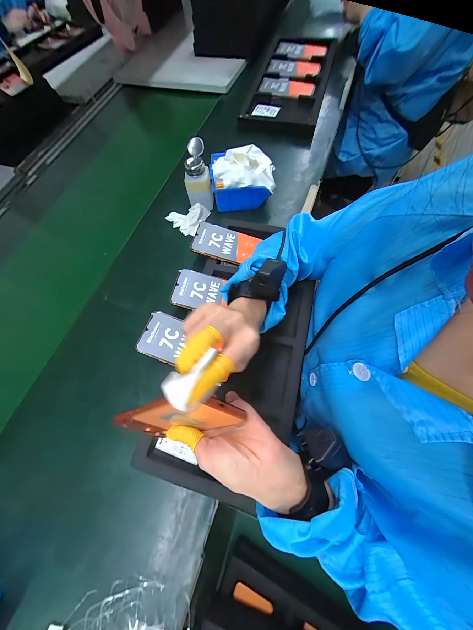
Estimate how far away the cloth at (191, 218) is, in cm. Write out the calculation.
Endpoints: (202, 205), (181, 233)
Physical size ≈ 8.4 cm
Size in pixels = sqrt((202 - 181)^2 + (233 - 205)^2) = 35 px
Focal length ≈ 220 px
Distance from the camera = focal length * physical size / size in pixels = 220 * 8.4 / 35 = 52.8 cm
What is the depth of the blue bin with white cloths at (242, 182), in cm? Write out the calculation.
Endpoints: (242, 146), (242, 210)
Physical size ≈ 15.1 cm
Size in pixels = 210 - 146 = 64 px
Distance from the camera = focal length * physical size / size in pixels = 220 * 15.1 / 64 = 51.9 cm
